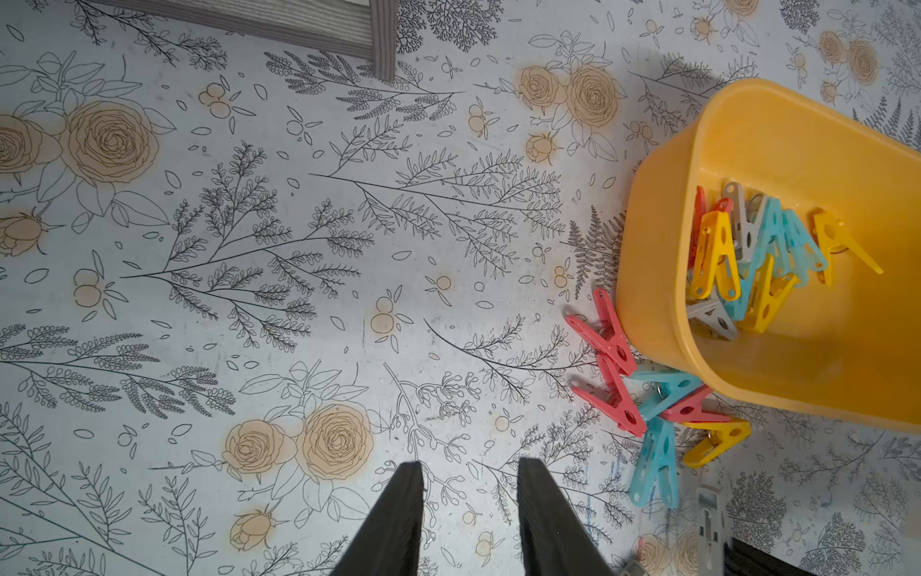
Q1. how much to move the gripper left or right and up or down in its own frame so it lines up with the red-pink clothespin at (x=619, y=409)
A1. It's 4 in to the right and 3 in down.

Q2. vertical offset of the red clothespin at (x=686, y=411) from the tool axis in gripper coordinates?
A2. The gripper's vertical error to the red clothespin at (x=686, y=411), expressed in its own frame, is 3 in down.

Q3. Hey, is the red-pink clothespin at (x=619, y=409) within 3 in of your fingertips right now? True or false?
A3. False.

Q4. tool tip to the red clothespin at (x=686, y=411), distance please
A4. The red clothespin at (x=686, y=411) is 8 in away.

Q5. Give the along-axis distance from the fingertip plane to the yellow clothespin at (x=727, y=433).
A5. It's 4 in.

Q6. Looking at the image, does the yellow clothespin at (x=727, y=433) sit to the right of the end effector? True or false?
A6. True.

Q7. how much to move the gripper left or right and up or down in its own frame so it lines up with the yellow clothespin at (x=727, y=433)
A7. To center the yellow clothespin at (x=727, y=433) on the tool axis, the gripper moves 7 in to the right and 4 in down.

